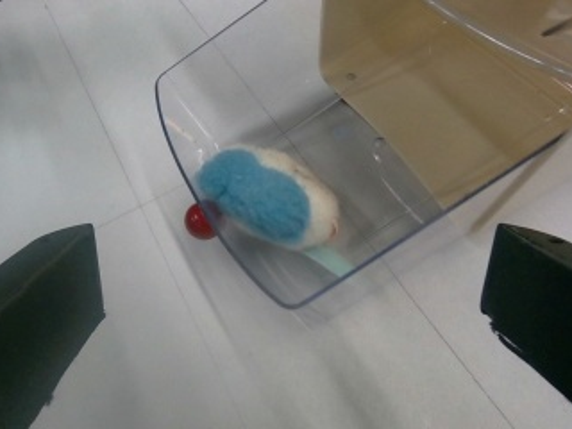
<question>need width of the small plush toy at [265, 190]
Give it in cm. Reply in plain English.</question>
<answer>A grasp on the small plush toy at [265, 190] requires a jaw opening of about 3.6 cm.</answer>
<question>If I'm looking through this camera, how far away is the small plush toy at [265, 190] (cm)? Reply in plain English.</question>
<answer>The camera sees the small plush toy at [265, 190] at a depth of 15.1 cm.</answer>
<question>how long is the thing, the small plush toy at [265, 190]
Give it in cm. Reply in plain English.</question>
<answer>The estimate for the length of the small plush toy at [265, 190] is 5.8 cm.</answer>
